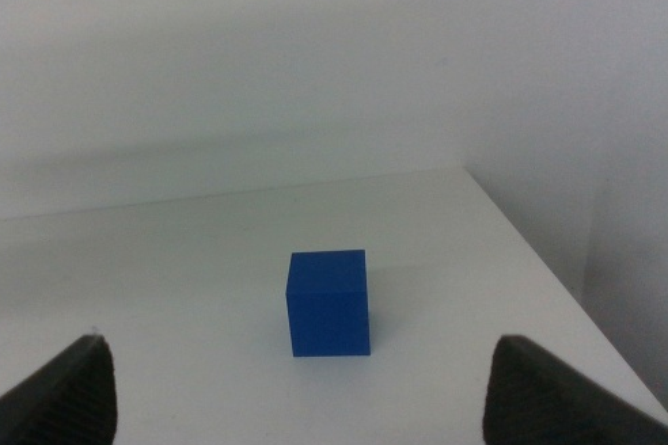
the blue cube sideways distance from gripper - right 1.2 inches
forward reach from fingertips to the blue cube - 9.1 inches
